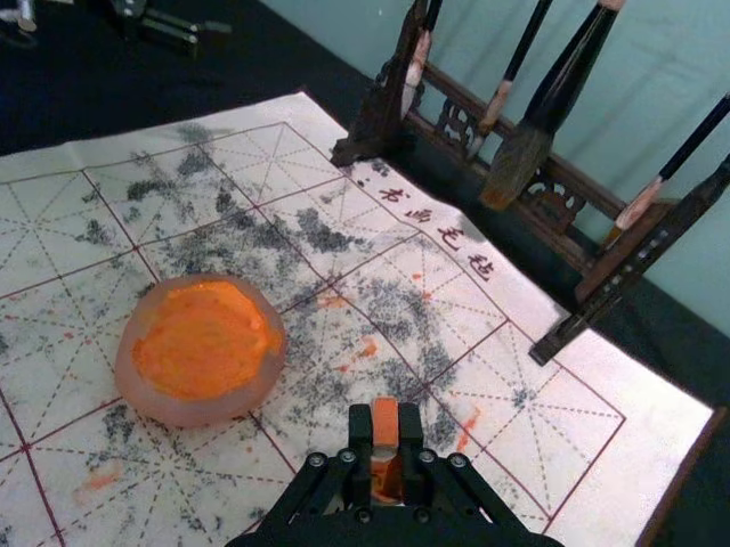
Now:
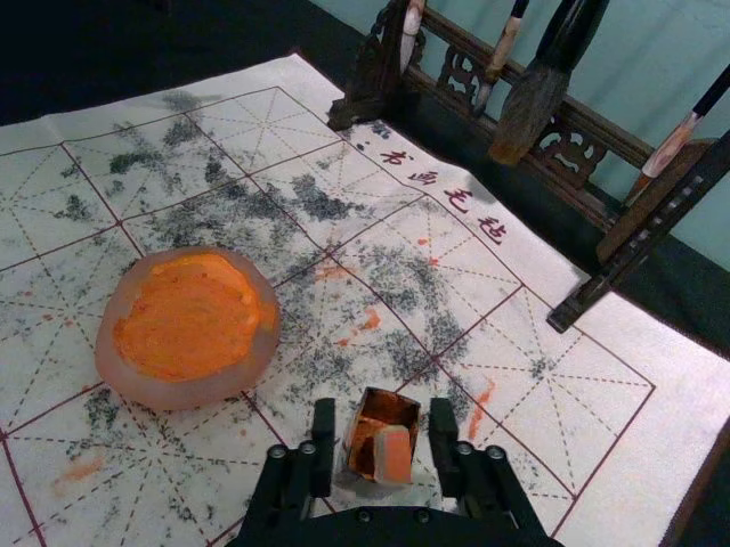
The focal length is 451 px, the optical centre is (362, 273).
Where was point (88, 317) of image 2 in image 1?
[106, 336]
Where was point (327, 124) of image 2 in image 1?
[331, 161]
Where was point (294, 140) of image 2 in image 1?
[299, 175]
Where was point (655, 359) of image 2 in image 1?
[626, 393]
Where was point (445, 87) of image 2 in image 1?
[441, 134]
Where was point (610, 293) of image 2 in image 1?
[587, 330]
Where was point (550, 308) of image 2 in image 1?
[532, 342]
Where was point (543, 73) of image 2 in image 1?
[530, 133]
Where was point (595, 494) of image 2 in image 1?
[569, 516]
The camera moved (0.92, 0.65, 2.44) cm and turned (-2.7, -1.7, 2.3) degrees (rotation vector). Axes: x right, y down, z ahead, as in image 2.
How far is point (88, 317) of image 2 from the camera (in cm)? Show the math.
In image 1: (106, 336)
Lens distortion: small
With the camera's turn undone = (106, 336) rotated by (2.7, 1.7, -2.3) degrees = (127, 323)
Parallax in x = 127 − 88 = 39 px
Pixels from centre = 127 − 362 = -235 px
Depth = (focal length × move right − pixels from centre × move ahead) ÷ parallax = (451 × 0.92 − (-235) × 2.44) ÷ 39 = (414.92 − (-573.4)) ÷ 39 = 988.32 ÷ 39 = 25.3 cm
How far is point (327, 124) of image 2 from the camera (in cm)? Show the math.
In image 1: (331, 161)
Lens distortion: small
With the camera's turn undone = (331, 161) rotated by (2.7, 1.7, -2.3) degrees = (339, 139)
Parallax in y = 139 − 124 = 15 px
Pixels from centre = 139 − 273 = -134 px
Depth = (focal length × move down − pixels from centre × move ahead) ÷ parallax = (451 × 0.65 − (-134) × 2.44) ÷ 15 = (293.15 − (-326.96)) ÷ 15 = 620.11 ÷ 15 = 41.3 cm
